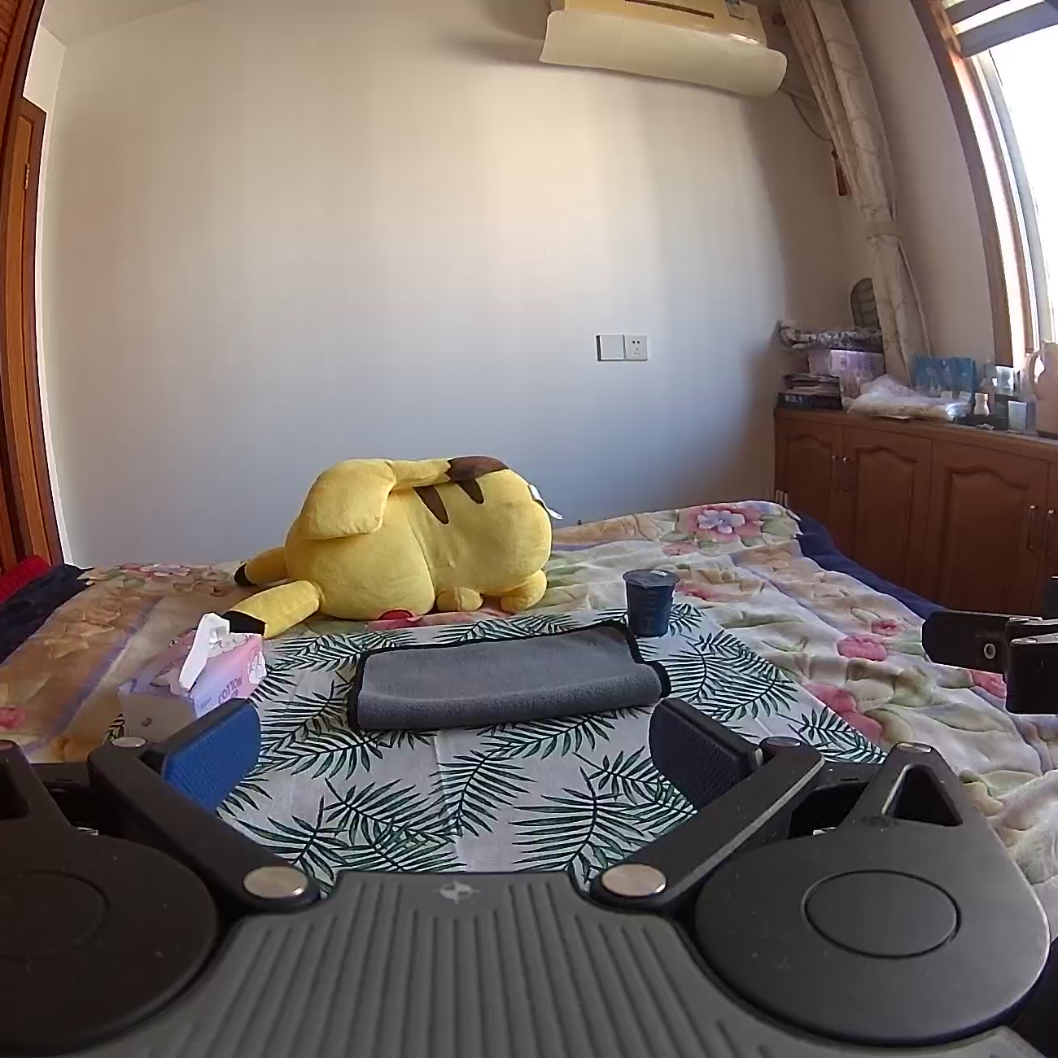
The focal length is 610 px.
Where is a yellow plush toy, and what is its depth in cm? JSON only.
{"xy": [382, 534], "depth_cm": 81.5}
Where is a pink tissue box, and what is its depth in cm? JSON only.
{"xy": [157, 706], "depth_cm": 47.6}
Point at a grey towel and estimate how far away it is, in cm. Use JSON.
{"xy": [614, 677], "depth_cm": 53.5}
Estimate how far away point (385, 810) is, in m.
0.408
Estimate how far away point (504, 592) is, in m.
0.874
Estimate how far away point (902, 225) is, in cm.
134.9
